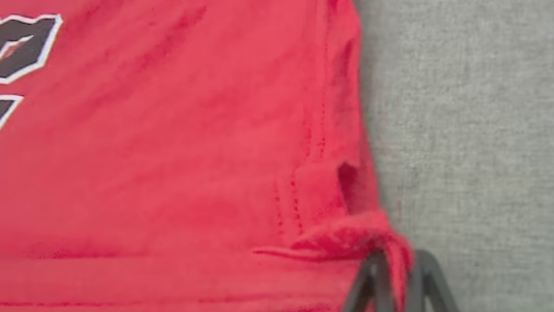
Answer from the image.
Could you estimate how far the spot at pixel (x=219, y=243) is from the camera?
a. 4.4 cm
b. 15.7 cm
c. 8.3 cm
b
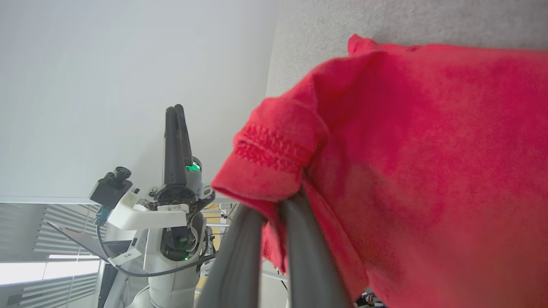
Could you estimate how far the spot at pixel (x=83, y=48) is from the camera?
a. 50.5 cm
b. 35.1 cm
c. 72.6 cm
a
